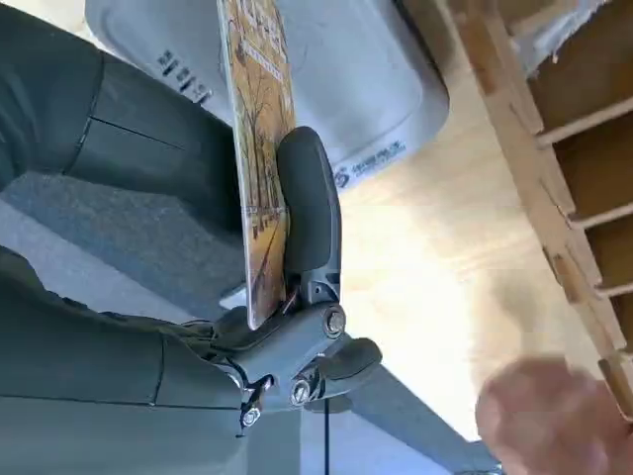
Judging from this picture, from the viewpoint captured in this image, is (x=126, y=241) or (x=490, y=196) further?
(x=126, y=241)

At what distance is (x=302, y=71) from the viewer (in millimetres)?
154

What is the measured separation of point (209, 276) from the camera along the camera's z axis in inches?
59.18

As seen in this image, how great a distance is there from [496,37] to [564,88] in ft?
0.091

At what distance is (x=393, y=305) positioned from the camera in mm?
314

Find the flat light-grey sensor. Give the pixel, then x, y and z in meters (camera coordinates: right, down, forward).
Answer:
(364,80), at (0.017, -0.057, 0.157)

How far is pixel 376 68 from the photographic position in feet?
0.503

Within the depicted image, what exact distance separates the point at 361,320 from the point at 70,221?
124.7 centimetres

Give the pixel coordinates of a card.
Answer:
[258, 147]

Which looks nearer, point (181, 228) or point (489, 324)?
point (489, 324)

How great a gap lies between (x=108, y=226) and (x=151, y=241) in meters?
0.141

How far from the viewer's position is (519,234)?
262 millimetres

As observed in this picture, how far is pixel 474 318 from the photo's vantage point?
0.329 meters

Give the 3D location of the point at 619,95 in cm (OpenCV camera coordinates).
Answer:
(7.4, -3.5, 10.9)

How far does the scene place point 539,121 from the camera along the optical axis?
11.3cm

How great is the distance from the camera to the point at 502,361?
0.381 m

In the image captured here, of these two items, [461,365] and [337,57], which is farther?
[461,365]

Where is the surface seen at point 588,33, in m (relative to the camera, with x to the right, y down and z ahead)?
(0.078, -0.058, 0.127)

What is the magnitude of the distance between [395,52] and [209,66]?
6.6 centimetres
